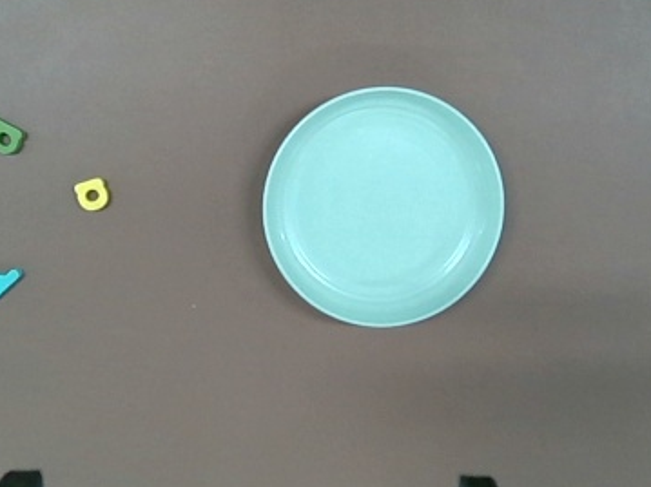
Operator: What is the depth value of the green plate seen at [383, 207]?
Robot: It's 59.5cm away.
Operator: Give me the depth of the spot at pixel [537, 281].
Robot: 61.9cm from the camera.
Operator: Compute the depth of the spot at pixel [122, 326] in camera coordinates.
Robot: Depth: 60.5cm.
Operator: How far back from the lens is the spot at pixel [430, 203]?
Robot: Estimated at 59.7cm.
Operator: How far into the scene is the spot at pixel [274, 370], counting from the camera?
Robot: Its depth is about 61.9cm.
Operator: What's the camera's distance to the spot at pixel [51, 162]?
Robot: About 57.7cm.
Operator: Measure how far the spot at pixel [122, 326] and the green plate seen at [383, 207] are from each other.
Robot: Straight line: 24.8cm.
